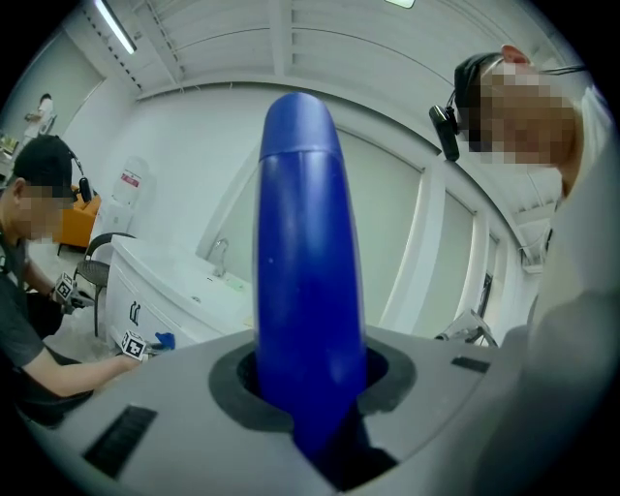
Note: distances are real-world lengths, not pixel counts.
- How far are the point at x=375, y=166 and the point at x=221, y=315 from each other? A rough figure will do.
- 1.72 m.
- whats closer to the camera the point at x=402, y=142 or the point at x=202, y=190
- The point at x=202, y=190.
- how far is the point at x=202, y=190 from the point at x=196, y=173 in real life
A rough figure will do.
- 0.21 m.
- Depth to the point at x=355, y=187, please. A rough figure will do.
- 1.26 m.
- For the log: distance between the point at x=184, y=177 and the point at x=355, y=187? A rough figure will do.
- 1.56 m.
